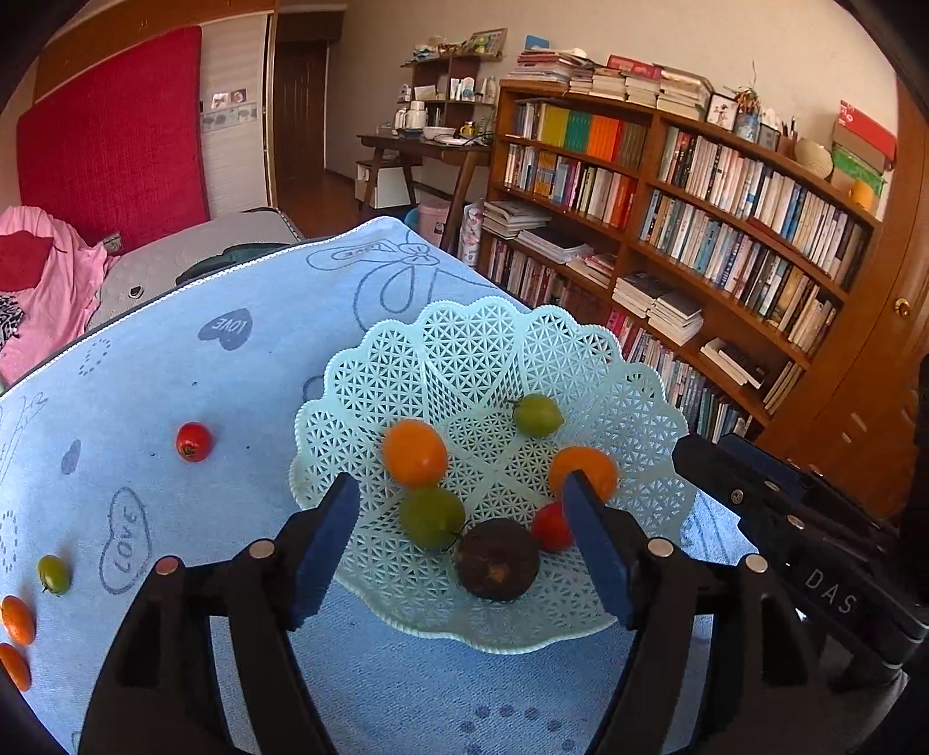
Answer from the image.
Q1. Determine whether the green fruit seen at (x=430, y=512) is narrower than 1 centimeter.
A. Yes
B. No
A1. B. No

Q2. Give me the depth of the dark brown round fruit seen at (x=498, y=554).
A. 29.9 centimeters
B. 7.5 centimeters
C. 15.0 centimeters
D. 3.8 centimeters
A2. C. 15.0 centimeters

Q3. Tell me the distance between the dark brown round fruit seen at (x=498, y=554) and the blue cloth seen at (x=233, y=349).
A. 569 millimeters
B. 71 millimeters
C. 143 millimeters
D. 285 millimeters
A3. D. 285 millimeters

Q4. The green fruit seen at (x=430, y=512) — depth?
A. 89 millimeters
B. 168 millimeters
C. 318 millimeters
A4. B. 168 millimeters

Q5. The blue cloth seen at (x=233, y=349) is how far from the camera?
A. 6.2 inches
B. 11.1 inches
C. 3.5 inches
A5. B. 11.1 inches

